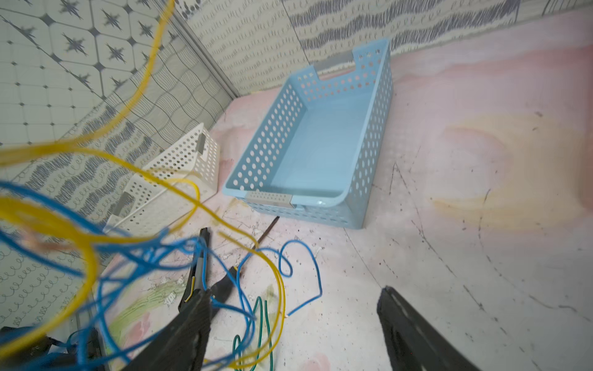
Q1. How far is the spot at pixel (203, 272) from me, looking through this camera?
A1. Approximately 347mm.

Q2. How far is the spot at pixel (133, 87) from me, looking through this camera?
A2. Approximately 617mm.

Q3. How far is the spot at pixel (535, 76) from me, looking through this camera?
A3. Approximately 261mm.

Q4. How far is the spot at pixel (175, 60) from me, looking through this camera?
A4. Approximately 696mm.

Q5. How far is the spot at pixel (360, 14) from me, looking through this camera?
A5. Approximately 439mm.

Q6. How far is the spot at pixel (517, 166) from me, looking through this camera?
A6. Approximately 217mm.

